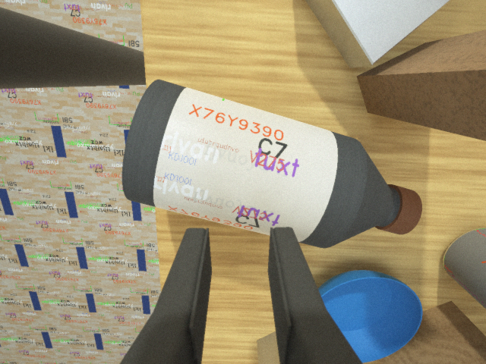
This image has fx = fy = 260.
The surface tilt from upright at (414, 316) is 17 deg.
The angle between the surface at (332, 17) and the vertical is 0 deg.
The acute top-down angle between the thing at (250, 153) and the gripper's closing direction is 16 deg.
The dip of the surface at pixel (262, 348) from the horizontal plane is 90 deg.
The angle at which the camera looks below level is 69 deg.
